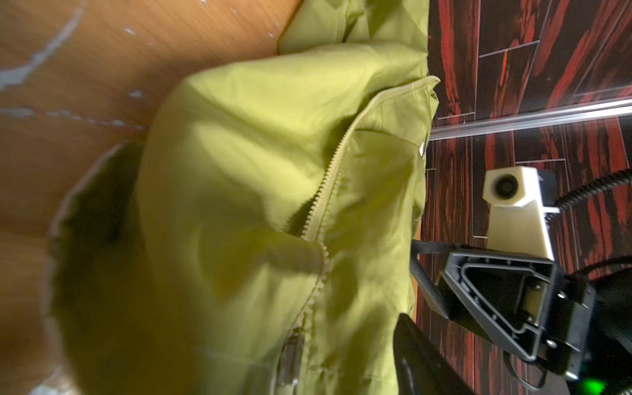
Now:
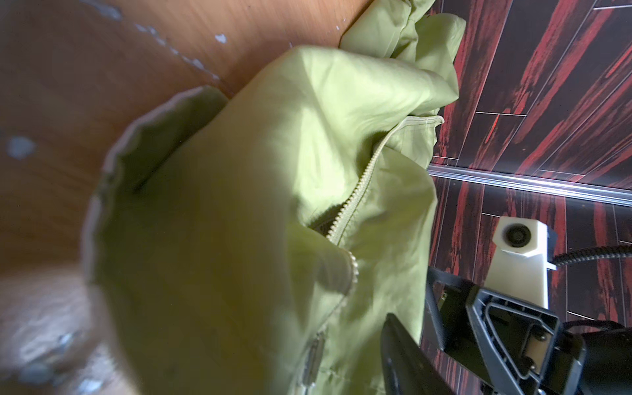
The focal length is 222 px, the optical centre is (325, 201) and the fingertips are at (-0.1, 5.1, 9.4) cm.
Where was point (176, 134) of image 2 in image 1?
[112, 187]
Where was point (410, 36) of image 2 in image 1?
[356, 12]
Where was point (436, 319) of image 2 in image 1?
[430, 290]
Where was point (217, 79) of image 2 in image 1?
[141, 128]
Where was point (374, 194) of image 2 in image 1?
[346, 184]
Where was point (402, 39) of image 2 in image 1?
[349, 18]
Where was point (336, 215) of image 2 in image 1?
[308, 214]
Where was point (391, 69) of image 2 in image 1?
[315, 57]
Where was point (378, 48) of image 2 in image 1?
[322, 37]
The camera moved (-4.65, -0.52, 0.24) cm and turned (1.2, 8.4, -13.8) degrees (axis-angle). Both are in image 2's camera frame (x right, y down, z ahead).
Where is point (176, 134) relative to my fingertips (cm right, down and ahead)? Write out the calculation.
Same point in image 1: (112, 187)
Lens distortion: small
Corrected for the turn = (112, 187) rotated by (-1.2, -8.4, 13.8) degrees = (51, 126)
Disparity in x = 51 − 176 = -125 px
Pixels from centre = 51 − 325 = -274 px
Depth = (focal length × move right − pixels from centre × move ahead) ÷ disparity = (222 × (-4.65) − (-274) × 0.24) ÷ (-125) = (-1032.3 − (-65.76)) ÷ (-125) = -966.54 ÷ (-125) = 7.7 cm
Right of the camera = (x − centre x) × depth ÷ focal length = (176 − 325) × 7.7 ÷ 222 = -5.2 cm
Down from the camera = (y − centre y) × depth ÷ focal length = (134 − 201) × 7.7 ÷ 222 = -2.3 cm
From the fingertips = (right, down, depth) − fingertips = (-5.2, -2.3, 7.7) − (-0.1, 5.1, 9.4) = (-5.1, -7.4, -1.7) cm
Is that point where the fingertips would close? no
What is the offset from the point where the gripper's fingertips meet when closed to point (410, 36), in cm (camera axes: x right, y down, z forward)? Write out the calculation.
Same point in image 1: (356, 12)
Lens distortion: small
Corrected for the turn = (356, 12) rotated by (-1.2, -8.4, 13.8) degrees = (365, 33)
Disparity in x = 365 − 410 = -45 px
Pixels from centre = 365 − 325 = 40 px
Depth = (focal length × move right − pixels from centre × move ahead) ÷ disparity = (222 × (-4.65) − 40 × 0.24) ÷ (-45) = (-1032.3 − 9.6) ÷ (-45) = -1041.9 ÷ (-45) = 23.2 cm
Right of the camera ≈ 8.8 cm
Down from the camera ≈ -16.2 cm
From the fingertips = (right, down, depth) − fingertips = (8.8, -16.2, 23.2) − (-0.1, 5.1, 9.4) = (8.9, -21.3, 13.8) cm
Is that point where the fingertips would close? no
